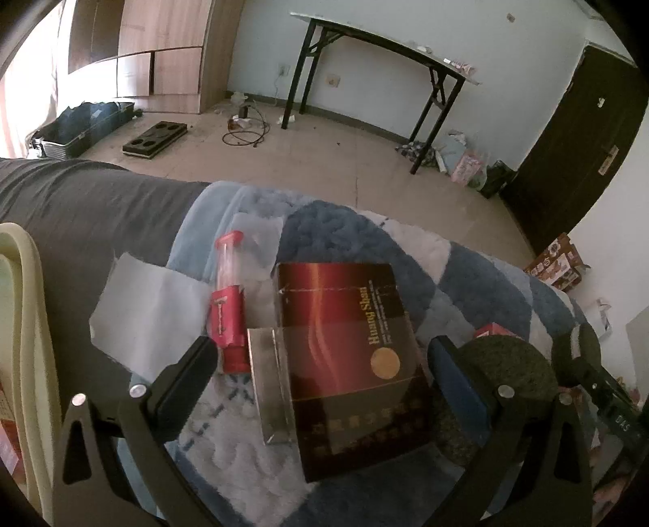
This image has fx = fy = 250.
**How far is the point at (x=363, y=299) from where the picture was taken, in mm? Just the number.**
113

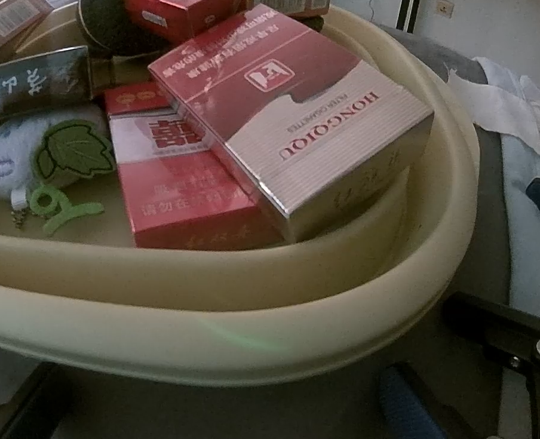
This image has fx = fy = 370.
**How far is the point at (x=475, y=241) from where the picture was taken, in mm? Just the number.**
154

